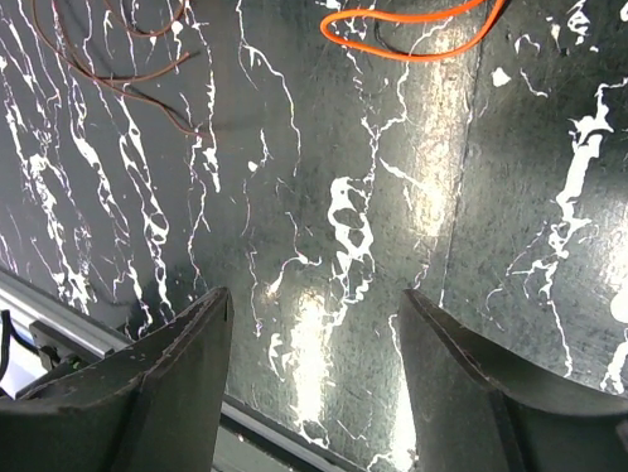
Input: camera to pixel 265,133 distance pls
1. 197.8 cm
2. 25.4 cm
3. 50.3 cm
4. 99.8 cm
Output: 2. 25.4 cm
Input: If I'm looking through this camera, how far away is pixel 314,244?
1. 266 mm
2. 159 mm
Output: 1. 266 mm
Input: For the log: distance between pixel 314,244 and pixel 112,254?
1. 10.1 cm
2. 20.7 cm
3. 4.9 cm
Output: 2. 20.7 cm
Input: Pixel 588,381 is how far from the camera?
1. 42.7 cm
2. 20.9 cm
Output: 2. 20.9 cm
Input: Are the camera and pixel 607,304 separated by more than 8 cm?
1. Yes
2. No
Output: 1. Yes
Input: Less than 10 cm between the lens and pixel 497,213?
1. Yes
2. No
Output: 2. No
